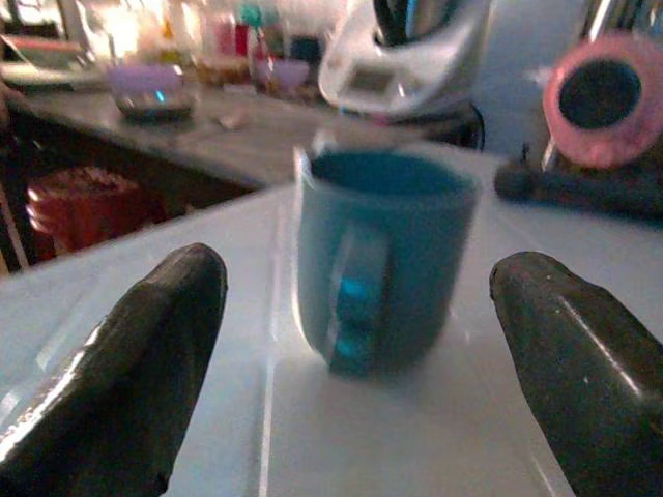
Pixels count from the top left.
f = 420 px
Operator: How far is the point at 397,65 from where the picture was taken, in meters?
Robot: 0.716 meters
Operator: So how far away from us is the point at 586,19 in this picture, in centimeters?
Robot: 48.0 centimeters
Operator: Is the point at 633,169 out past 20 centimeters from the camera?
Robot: Yes
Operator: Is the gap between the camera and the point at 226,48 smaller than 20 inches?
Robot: No
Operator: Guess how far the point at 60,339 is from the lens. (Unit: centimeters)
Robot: 19.9 centimeters
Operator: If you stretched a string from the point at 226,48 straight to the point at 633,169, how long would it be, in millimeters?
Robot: 927 millimeters
